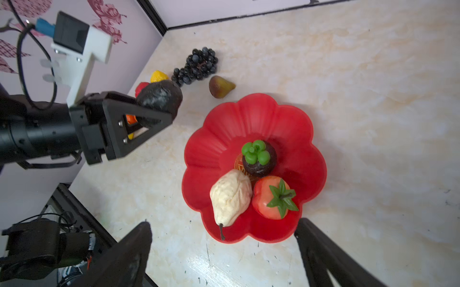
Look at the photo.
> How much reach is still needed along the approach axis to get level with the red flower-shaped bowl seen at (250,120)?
Approx. 0.266 metres.
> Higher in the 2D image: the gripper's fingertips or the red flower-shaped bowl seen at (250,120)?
In the 2D image, the red flower-shaped bowl seen at (250,120) appears higher than the gripper's fingertips.
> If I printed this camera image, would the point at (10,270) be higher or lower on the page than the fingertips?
The point at (10,270) is lower in the camera image.
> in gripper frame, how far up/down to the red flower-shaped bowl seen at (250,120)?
Move 0.035 metres down.
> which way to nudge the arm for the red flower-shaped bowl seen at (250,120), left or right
I'm going with right.
